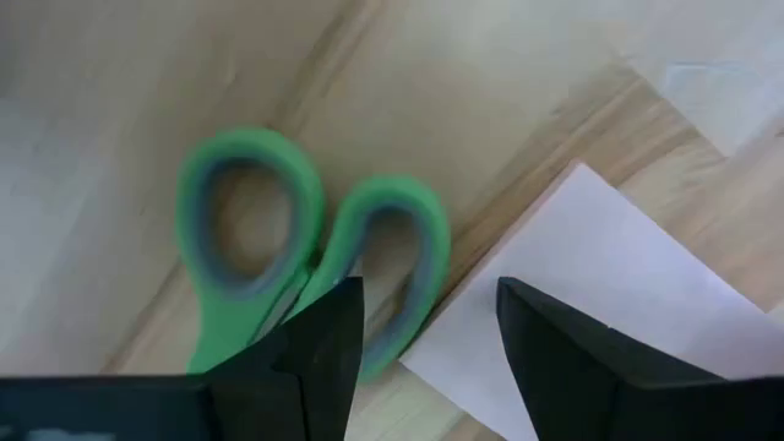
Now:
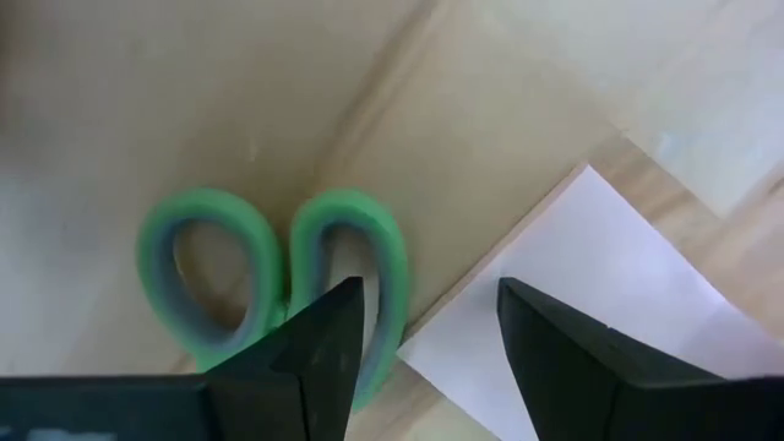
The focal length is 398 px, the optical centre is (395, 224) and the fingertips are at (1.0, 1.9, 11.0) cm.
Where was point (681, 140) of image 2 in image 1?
[688, 70]
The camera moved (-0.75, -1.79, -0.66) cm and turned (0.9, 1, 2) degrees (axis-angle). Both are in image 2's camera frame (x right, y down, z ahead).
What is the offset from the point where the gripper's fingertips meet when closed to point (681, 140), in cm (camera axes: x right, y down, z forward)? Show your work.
In image 1: (688, 70)
Lens distortion: small
Without the rotation = (688, 70) rotated by (-0.9, -1, -2) degrees = (670, 69)
Parallax in y = 69 - 140 = -71 px
Pixels from centre = 69 - 224 = -155 px
Depth = (focal length * move down - pixels from centre * move ahead) / parallax = (398 * (-1.79) - (-155) * (-0.66)) / (-71) = (-712.42 - 102.3) / (-71) = -814.72 / (-71) = 11.5 cm
Right of the camera ~ 8.4 cm
Down from the camera ~ -2.5 cm
From the fingertips = (right, down, depth) - fingertips = (8.4, -2.5, 11.5) - (1.0, 1.9, 11.0) = (7.4, -4.4, 0.5) cm
Between the fingers? no
